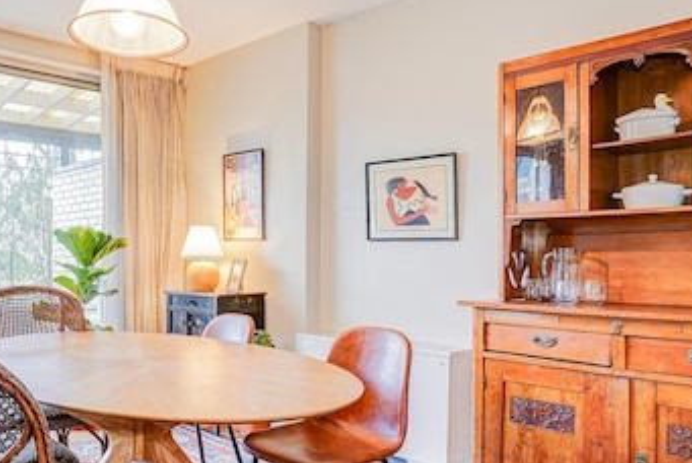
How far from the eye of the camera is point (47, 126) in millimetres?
4374

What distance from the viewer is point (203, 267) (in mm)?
4369

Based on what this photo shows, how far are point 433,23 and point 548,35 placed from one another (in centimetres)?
69

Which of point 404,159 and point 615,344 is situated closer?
point 615,344

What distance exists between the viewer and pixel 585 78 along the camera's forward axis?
2.76 meters

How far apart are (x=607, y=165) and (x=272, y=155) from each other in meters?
2.18

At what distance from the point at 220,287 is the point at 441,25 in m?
2.23

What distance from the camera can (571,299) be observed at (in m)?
2.83

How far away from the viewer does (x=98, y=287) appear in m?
4.38

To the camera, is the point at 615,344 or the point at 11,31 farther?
the point at 11,31

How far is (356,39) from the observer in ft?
13.5

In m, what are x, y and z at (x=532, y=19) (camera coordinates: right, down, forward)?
(0.91, -1.05, 3.38)

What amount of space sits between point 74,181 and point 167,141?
0.80 metres

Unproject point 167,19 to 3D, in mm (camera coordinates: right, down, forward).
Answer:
(-612, -717, 2137)

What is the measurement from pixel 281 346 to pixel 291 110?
158cm

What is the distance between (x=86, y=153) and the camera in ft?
14.9

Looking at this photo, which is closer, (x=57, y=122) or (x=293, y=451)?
(x=293, y=451)

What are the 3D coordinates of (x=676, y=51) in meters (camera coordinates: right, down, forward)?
(1.20, -0.66, 2.56)

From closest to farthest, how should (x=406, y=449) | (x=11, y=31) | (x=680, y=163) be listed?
(x=680, y=163)
(x=406, y=449)
(x=11, y=31)

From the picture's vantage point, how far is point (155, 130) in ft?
15.7

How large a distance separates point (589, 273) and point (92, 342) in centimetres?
222

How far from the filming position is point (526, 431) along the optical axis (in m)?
2.65

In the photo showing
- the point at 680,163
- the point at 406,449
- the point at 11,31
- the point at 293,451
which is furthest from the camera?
the point at 11,31
